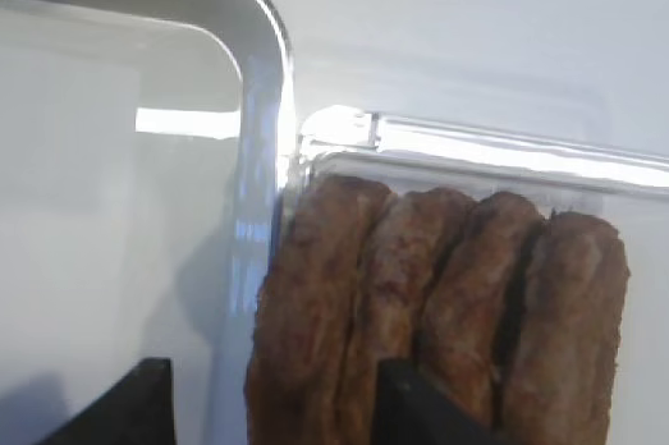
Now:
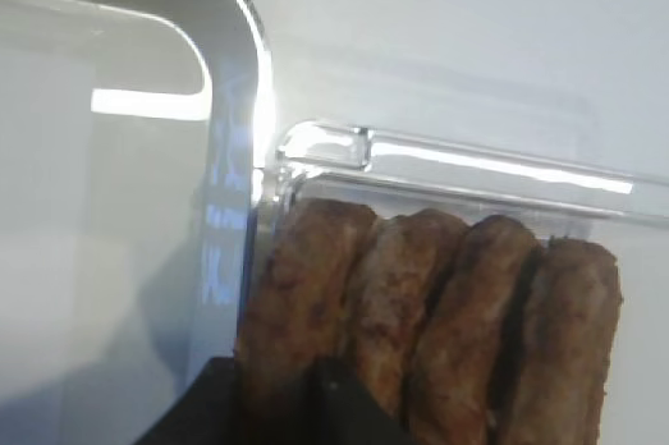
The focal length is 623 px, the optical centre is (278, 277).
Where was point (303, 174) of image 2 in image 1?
[322, 154]
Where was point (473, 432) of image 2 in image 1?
[478, 382]
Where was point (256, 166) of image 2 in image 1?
[281, 154]
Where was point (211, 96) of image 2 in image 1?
[242, 93]
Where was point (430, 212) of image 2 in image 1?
[440, 189]
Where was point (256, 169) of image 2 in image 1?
[281, 156]
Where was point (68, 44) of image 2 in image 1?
[115, 50]
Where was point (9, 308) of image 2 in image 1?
[65, 283]
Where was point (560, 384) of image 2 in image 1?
[558, 339]
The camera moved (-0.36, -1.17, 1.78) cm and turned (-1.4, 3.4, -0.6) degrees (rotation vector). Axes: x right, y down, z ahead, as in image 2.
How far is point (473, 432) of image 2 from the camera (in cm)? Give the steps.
Match in image 1: (478, 382)
Lens distortion: small
Corrected for the turn = (478, 382) rotated by (1.4, -3.4, 0.6) degrees = (436, 367)
Shift in y = 367 - 432 = -65 px
Pixels from centre = 367 - 277 = 90 px
Depth = (focal length * move down - pixels from centre * move ahead) / shift = (623 * (-1.17) - 90 * 1.78) / (-65) = (-728.91 - 160.2) / (-65) = -889.11 / (-65) = 13.7 cm
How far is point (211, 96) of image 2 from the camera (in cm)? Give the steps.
Match in image 1: (242, 93)
Lens distortion: small
Corrected for the turn = (242, 93) rotated by (1.4, -3.4, 0.6) degrees = (206, 75)
Shift in y = 75 - 96 = -21 px
Pixels from centre = 75 - 277 = -202 px
Depth = (focal length * move down - pixels from centre * move ahead) / shift = (623 * (-1.17) - (-202) * 1.78) / (-21) = (-728.91 - (-359.56)) / (-21) = -369.35 / (-21) = 17.6 cm
